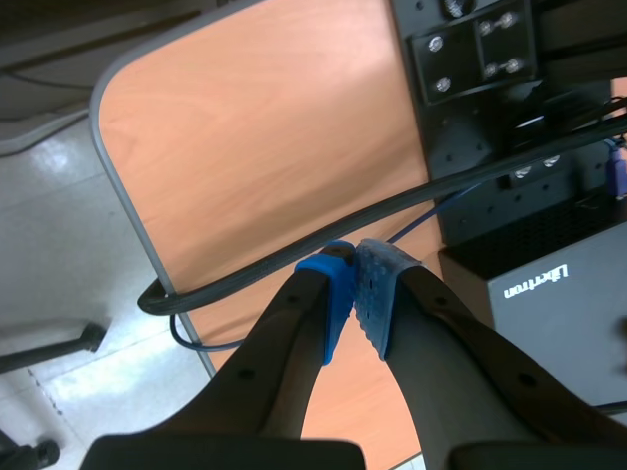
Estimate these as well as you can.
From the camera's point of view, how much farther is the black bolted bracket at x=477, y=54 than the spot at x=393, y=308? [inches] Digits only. 7.9
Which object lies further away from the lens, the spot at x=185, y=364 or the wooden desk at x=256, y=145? spot at x=185, y=364
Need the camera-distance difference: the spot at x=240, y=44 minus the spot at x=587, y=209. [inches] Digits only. -2.4
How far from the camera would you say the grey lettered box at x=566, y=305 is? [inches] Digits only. 12.5
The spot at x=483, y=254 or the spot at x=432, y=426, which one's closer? spot at x=432, y=426
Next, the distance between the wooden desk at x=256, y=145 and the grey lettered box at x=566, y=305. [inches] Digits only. 11.2
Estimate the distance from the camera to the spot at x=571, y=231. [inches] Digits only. 12.7
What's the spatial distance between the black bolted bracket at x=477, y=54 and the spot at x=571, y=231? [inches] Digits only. 6.5
